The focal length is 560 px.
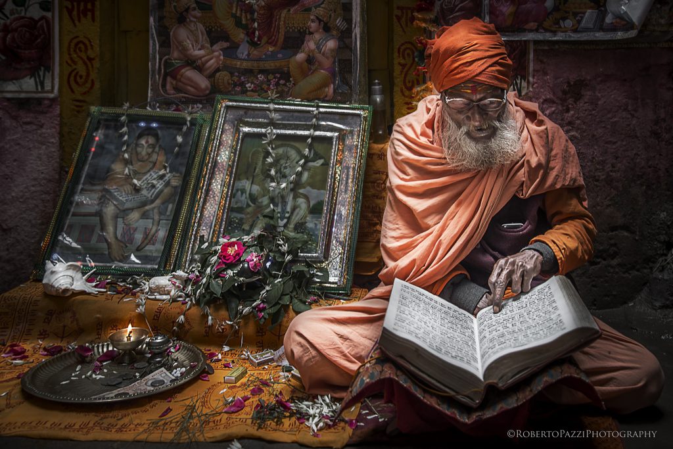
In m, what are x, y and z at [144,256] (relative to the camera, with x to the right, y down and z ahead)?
(-1.25, 0.21, 3.68)

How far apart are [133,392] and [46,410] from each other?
0.40 m

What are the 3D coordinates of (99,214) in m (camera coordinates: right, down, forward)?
(-1.59, -0.07, 3.76)

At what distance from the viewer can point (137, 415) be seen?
2.59m

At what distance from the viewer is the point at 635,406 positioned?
2455 mm

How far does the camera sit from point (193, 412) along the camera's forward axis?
2.62 meters

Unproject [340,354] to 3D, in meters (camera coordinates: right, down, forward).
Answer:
(0.02, 0.61, 2.63)

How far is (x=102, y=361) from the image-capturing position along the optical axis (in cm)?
300

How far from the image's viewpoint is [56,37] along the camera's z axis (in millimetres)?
4160

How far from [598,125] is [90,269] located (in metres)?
3.53

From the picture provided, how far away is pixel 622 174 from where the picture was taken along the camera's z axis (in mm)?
3902

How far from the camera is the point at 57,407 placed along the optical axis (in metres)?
2.65

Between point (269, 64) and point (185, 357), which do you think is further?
point (269, 64)

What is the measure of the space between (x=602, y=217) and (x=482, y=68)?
6.65ft

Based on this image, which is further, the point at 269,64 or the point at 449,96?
the point at 269,64

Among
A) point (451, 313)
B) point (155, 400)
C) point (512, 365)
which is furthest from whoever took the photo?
point (155, 400)

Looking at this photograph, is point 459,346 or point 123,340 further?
point 123,340

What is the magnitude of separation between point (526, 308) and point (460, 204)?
24.8 inches

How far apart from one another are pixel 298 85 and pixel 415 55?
89cm

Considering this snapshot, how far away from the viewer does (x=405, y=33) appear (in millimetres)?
4062

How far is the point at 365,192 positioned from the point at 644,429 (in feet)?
7.14

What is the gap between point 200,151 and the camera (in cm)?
396

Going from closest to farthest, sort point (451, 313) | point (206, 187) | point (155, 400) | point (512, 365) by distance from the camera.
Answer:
point (512, 365), point (451, 313), point (155, 400), point (206, 187)
